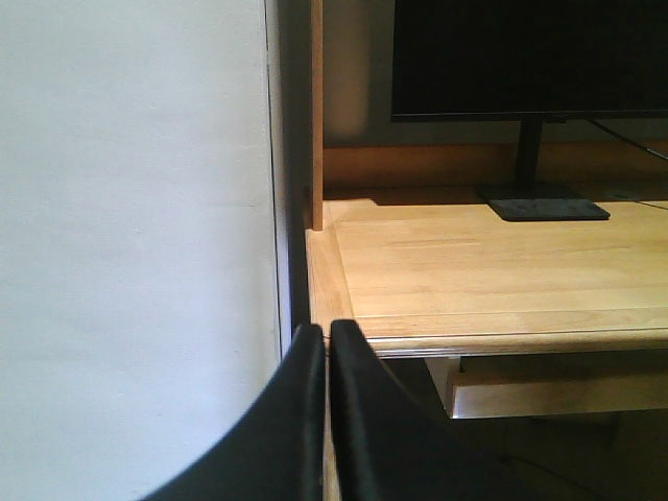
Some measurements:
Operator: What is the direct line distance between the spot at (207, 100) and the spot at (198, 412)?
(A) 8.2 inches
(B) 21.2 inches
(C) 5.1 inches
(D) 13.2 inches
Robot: (B) 21.2 inches
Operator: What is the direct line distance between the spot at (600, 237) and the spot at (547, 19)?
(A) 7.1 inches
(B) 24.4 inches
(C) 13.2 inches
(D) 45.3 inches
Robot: (C) 13.2 inches
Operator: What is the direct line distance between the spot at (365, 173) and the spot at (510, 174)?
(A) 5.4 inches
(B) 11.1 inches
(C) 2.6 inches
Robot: (B) 11.1 inches
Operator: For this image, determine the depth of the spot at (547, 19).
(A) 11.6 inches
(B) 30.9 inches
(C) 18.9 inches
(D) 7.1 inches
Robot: (B) 30.9 inches
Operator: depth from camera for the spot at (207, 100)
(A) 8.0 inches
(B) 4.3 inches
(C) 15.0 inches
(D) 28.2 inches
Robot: (D) 28.2 inches
